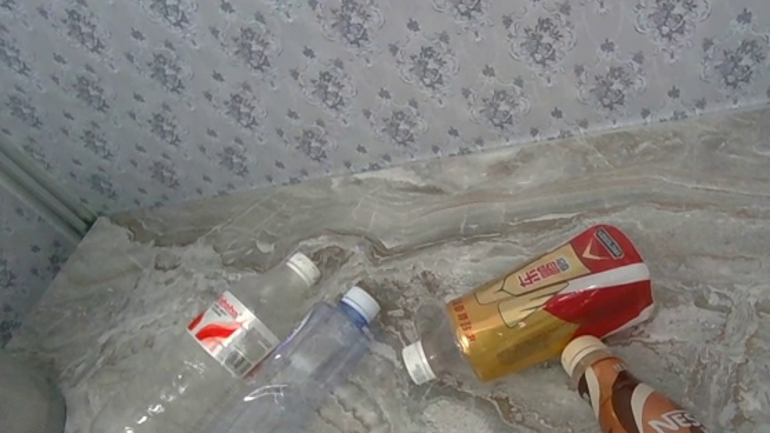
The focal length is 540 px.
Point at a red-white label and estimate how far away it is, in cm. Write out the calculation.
Pixel: (228, 328)
Edges: (212, 355), (253, 314)
Apparent size = √((253 − 212)² + (355 − 314)²) = 58 px
Physical size ≈ 4.7 cm
Depth = focal length × physical size ÷ apparent size = 540 × 4.7 ÷ 58 = 43.8 cm
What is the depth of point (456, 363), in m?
0.432
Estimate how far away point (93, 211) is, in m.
0.806
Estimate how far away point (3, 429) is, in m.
0.471
